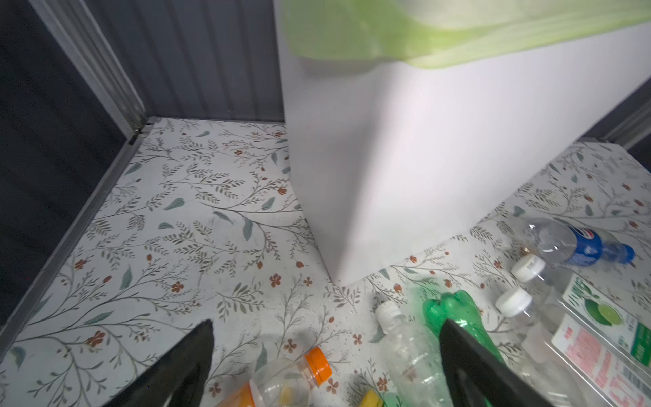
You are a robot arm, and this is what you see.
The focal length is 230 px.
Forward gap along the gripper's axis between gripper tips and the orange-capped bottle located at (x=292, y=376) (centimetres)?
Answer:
6.7
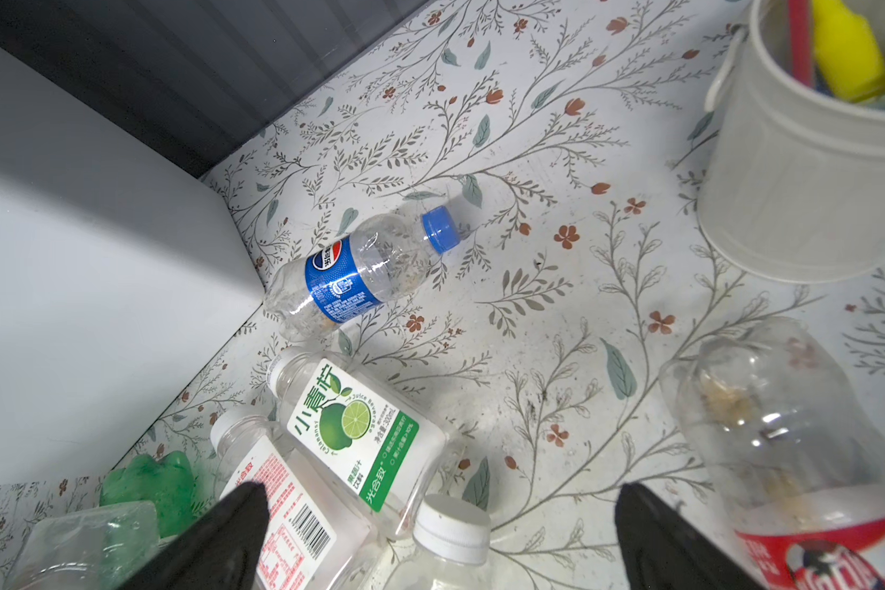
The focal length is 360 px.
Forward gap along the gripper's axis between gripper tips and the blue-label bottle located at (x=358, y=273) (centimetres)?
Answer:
17.5
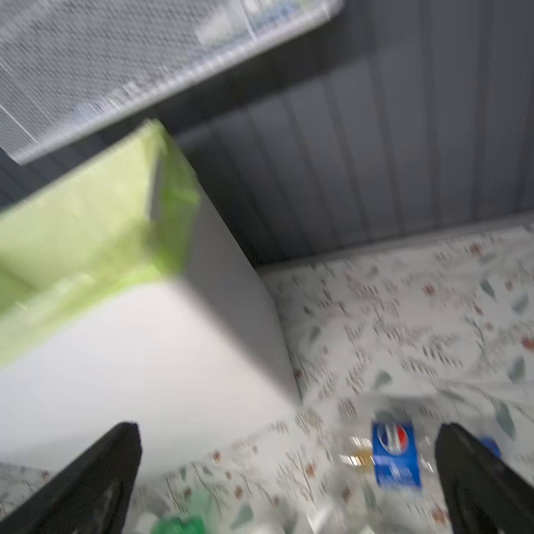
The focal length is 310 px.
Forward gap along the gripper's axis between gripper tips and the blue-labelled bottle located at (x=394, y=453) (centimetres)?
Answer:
12.2
